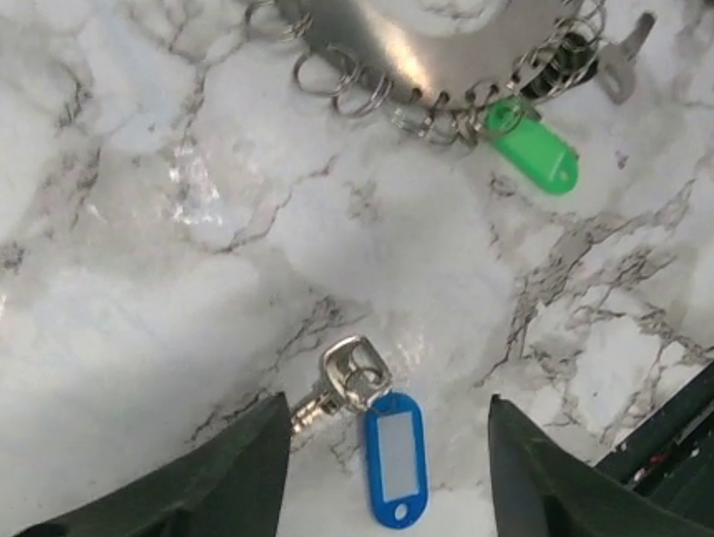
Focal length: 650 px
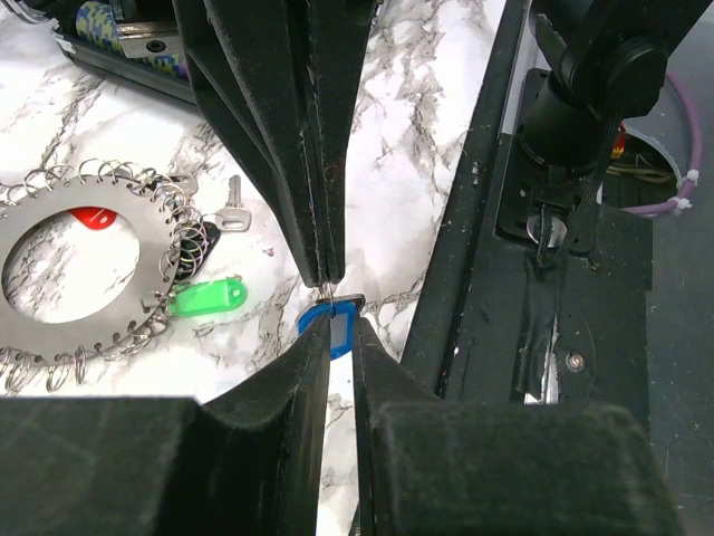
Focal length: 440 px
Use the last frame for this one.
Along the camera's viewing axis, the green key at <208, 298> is 28.0 cm out.
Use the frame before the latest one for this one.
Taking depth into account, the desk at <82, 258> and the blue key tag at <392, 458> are 11.9 cm apart.
